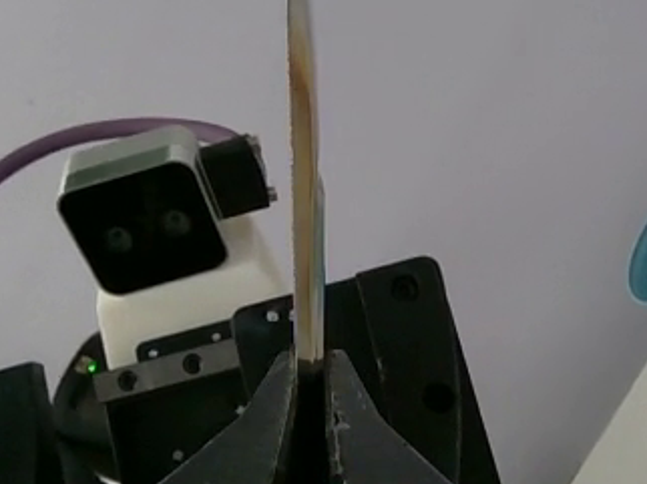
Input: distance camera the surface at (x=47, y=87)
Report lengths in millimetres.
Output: Roughly 761 mm.
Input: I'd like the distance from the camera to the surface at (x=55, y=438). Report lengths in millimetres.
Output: Roughly 207 mm.
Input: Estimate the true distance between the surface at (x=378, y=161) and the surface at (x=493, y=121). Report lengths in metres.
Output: Roughly 0.121 m.
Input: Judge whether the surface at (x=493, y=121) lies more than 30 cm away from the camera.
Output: Yep.
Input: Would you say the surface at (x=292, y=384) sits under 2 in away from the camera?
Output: Nope.
